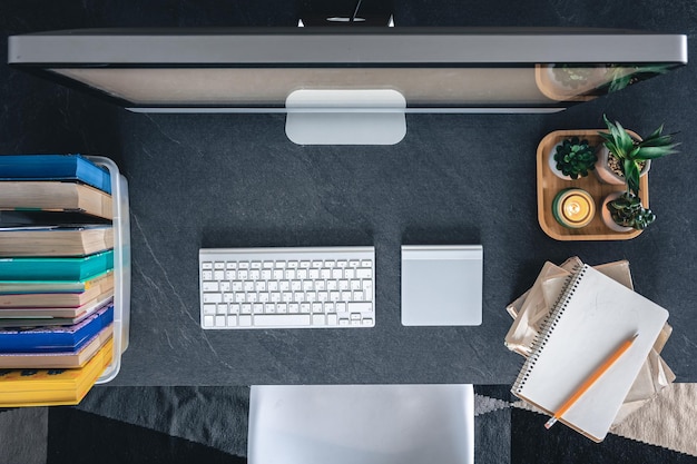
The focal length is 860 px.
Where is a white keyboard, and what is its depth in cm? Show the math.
Position in the image: (287, 287)
Edges: (200, 289), (374, 285)
Apparent size = sqrt((374 - 200)^2 + (289 - 285)^2) = 174 px
True size ≈ 25.6 cm
Depth = focal length * true size / apparent size = 860 * 25.6 / 174 = 126.5 cm
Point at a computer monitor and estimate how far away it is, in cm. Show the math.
Position in the image: (347, 71)
Edges: (8, 55), (676, 66)
Apparent size = sqrt((676 - 8)^2 + (66 - 55)^2) = 668 px
True size ≈ 75.6 cm
Depth = focal length * true size / apparent size = 860 * 75.6 / 668 = 97.3 cm
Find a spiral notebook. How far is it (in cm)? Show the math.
Position in the image: (587, 347)
Edges: (540, 425), (622, 285)
Apparent size = sqrt((622 - 540)^2 + (425 - 285)^2) = 162 px
True size ≈ 22.9 cm
Depth = focal length * true size / apparent size = 860 * 22.9 / 162 = 121.6 cm
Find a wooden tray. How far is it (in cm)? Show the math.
Position in the image: (582, 183)
Edges: (540, 141), (611, 239)
Apparent size = sqrt((611 - 540)^2 + (239 - 141)^2) = 121 px
True size ≈ 17.8 cm
Depth = focal length * true size / apparent size = 860 * 17.8 / 121 = 126.5 cm
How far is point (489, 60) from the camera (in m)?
0.928
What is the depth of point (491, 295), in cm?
128.8
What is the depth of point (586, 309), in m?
1.215
